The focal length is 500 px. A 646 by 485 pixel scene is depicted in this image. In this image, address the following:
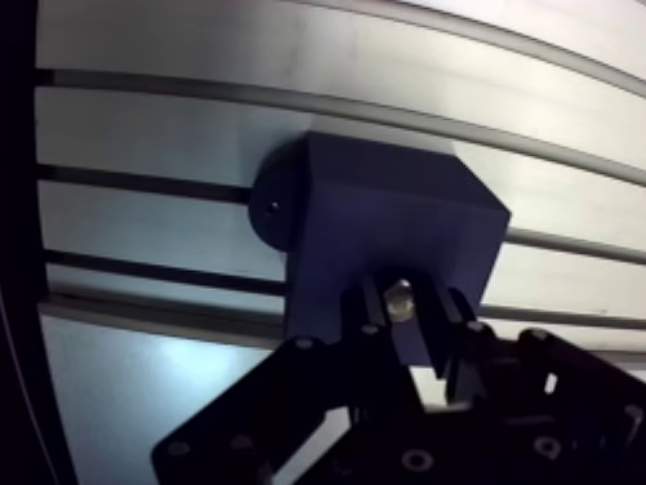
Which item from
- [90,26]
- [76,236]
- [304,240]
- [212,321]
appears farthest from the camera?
[212,321]

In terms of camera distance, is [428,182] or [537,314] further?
[537,314]

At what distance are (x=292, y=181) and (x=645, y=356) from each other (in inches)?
11.48

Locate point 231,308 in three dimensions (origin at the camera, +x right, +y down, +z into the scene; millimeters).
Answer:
(-50, 37, 269)

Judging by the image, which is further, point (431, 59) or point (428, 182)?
point (431, 59)

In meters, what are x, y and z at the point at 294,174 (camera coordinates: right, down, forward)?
(-0.013, -0.031, 0.224)

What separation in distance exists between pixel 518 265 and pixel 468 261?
0.336ft

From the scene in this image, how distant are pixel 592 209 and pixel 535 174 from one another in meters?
0.047

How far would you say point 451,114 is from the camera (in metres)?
0.226

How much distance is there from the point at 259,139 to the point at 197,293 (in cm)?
9.2

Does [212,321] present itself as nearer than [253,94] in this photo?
No

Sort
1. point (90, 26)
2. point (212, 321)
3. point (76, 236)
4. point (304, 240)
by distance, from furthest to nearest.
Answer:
point (212, 321)
point (76, 236)
point (90, 26)
point (304, 240)

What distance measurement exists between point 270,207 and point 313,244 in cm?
6.3

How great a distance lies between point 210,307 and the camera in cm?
26.8

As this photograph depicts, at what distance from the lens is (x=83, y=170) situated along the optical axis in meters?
0.233

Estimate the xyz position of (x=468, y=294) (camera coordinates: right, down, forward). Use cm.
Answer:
(5.7, 2.0, 18.7)

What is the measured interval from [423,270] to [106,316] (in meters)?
0.178

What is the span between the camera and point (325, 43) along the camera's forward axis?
8.19 inches

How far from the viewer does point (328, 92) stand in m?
0.218

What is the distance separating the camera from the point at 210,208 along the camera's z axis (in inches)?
9.49

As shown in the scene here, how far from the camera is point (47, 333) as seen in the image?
0.253 metres

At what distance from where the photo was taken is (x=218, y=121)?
221mm

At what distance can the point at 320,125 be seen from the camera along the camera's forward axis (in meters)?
0.226
